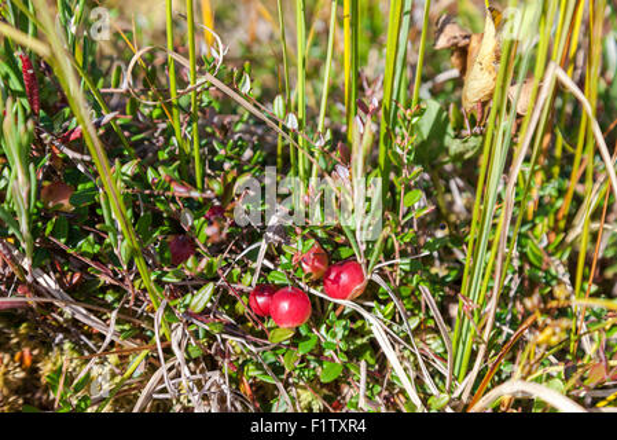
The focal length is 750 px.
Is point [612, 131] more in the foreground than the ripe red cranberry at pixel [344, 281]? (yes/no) no
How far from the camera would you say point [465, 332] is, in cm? 24.8 cm
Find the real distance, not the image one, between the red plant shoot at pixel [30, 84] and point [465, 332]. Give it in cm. 16.3 cm
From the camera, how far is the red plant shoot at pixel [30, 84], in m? 0.241 m
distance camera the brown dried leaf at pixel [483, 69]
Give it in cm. 24.6 cm
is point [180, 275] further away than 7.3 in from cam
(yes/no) yes
